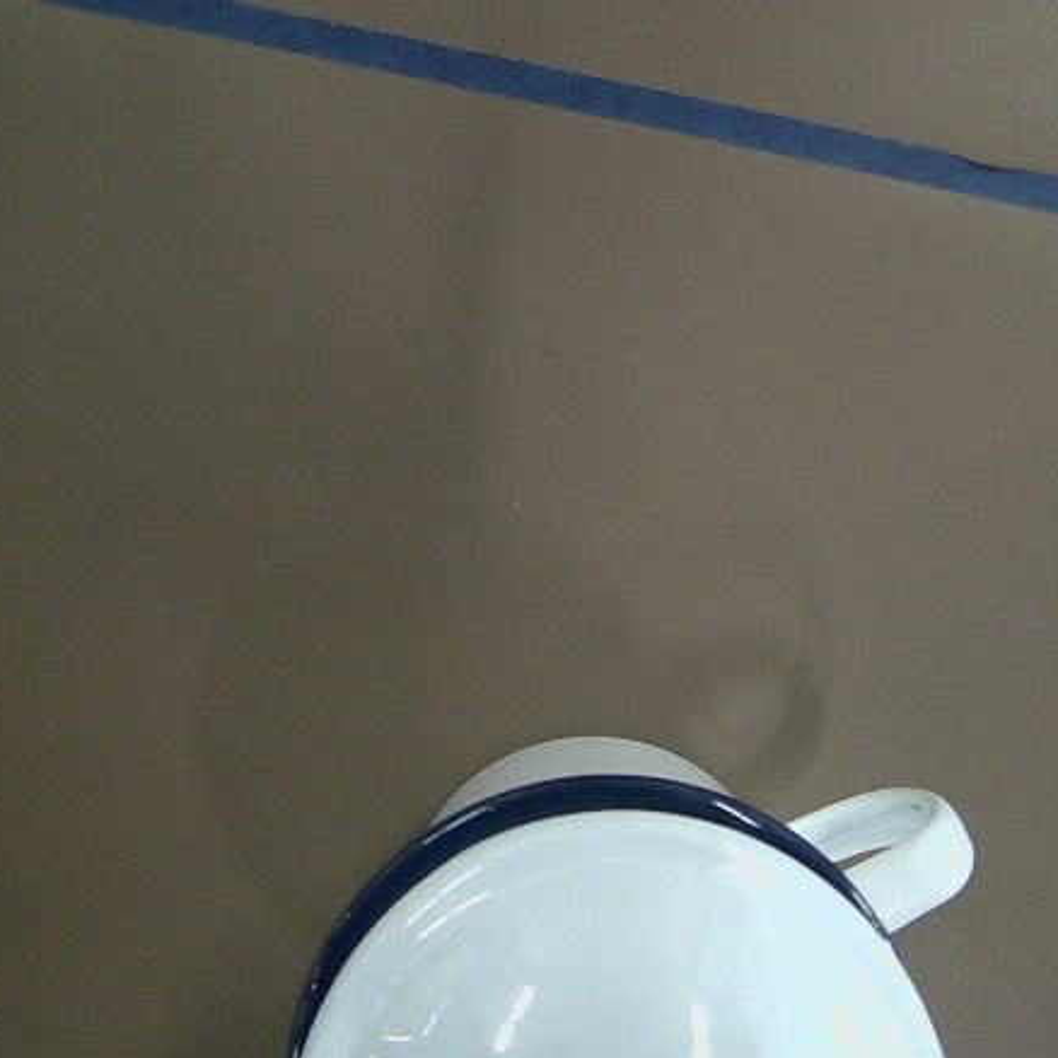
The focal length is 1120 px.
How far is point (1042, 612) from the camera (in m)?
0.289
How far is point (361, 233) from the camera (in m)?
0.289
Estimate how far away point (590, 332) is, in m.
0.289
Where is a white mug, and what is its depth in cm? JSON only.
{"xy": [612, 991], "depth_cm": 15.9}
